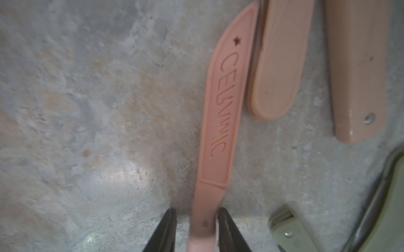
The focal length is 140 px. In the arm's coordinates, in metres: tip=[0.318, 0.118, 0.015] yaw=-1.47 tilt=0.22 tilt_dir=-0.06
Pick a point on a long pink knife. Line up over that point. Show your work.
Long pink knife: pixel (220, 108)
Spot straight below the gripper: (197, 212)
Offset right in the image ≈ 0.011 m
Offset up in the image ≈ 0.065 m
Image right, in the arm's axes = (cos(yaw), sin(yaw)) = (cos(-1.47), sin(-1.47)) = (0.101, -0.995)
Image up, in the arm's axes = (-sin(yaw), cos(yaw)) = (0.995, 0.101)
Move = offset right × image right + offset up × image up = 0.011 × (0.101, -0.995) + 0.065 × (0.995, 0.101) = (0.066, -0.004) m
New position = tip + move = (0.318, 0.118) + (0.066, -0.004) = (0.384, 0.114) m
Length of the move = √(0.066² + (-0.004)²) = 0.066 m
Lined up before moving (within 0.02 m)? 0.066 ≥ 0.02, so no
